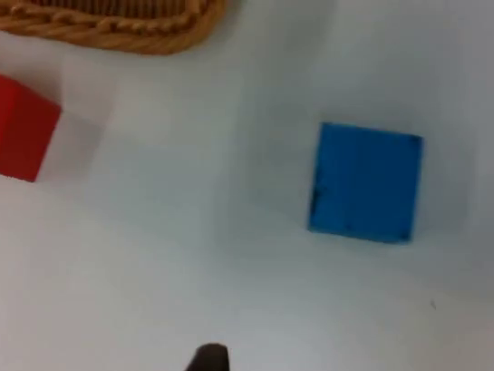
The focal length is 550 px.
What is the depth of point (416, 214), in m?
0.31
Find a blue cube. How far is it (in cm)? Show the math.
Location: (365, 181)
Endpoints: (357, 238), (373, 129)
Apparent size = sqrt((373 - 357)^2 + (238 - 129)^2) = 110 px
True size ≈ 5.2 cm
Depth = focal length * true size / apparent size = 550 * 5.2 / 110 = 26.0 cm
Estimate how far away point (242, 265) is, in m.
0.31
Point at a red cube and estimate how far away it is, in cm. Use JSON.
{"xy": [5, 121], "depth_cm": 28.1}
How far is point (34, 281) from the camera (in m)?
0.32
